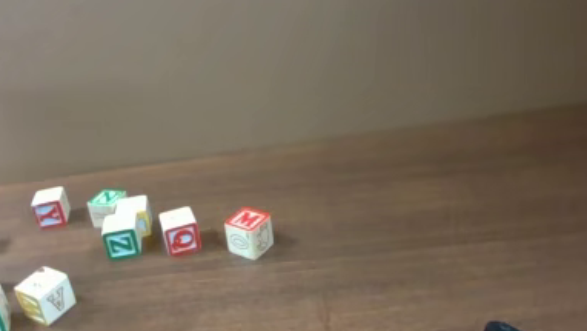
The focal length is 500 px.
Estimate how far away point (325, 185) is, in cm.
53.1
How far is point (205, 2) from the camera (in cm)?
56.4
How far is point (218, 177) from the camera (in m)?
0.579
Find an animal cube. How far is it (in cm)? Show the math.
Pixel: (45, 293)
Endpoints: (24, 312), (67, 277)
Apparent span = √((67 - 24)² + (312 - 277)²) = 55 px
Actual span ≈ 4.2 cm
Distance from the camera = focal length · actual span / apparent span = 500 · 4.2 / 55 = 38.2 cm
